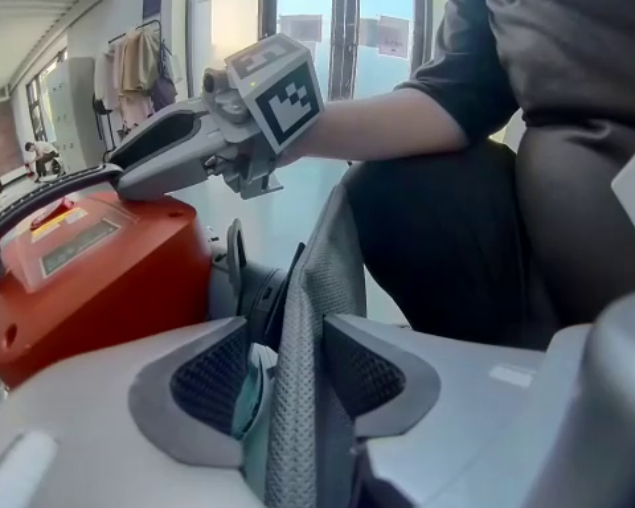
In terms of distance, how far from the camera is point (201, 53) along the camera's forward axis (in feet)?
4.08

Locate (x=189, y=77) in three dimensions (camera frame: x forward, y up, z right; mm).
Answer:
(1382, 1924, -1357)

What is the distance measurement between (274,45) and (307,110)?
0.06 metres

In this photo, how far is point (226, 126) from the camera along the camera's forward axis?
127mm

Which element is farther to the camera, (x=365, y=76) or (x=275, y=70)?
(x=365, y=76)

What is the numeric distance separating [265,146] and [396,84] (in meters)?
2.20

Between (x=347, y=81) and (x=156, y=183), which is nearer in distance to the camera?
(x=156, y=183)

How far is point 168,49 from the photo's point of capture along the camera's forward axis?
2.964ft

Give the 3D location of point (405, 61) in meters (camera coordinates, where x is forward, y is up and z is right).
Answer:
(1.342, 1.772, 0.937)

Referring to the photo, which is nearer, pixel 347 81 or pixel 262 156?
pixel 262 156

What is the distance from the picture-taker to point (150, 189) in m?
0.12

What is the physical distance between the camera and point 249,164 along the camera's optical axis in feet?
0.52

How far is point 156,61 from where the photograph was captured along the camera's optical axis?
35.86 inches

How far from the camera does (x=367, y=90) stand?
1549 millimetres

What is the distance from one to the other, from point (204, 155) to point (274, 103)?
69mm

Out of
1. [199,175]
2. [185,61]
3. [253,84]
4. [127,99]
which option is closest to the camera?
[253,84]

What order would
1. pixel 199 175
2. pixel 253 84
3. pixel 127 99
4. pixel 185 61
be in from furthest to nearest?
pixel 185 61 → pixel 127 99 → pixel 199 175 → pixel 253 84

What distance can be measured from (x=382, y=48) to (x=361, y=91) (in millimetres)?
492

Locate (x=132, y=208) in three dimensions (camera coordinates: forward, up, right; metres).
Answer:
(0.117, 0.032, -0.147)

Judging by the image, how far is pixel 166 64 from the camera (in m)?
0.96

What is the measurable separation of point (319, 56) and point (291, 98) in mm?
2108

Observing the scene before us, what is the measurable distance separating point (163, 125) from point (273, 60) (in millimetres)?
116

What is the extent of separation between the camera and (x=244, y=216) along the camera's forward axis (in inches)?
38.76
